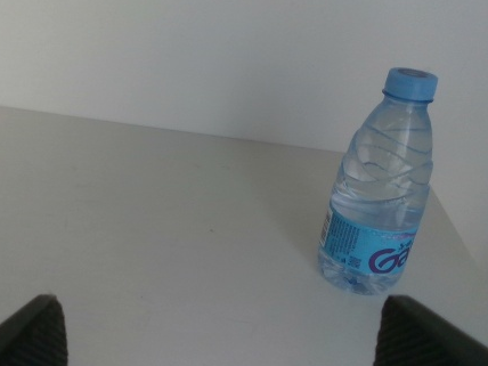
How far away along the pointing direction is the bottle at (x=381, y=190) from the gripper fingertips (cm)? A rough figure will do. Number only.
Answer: 23
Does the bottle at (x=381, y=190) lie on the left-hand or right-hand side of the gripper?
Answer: right
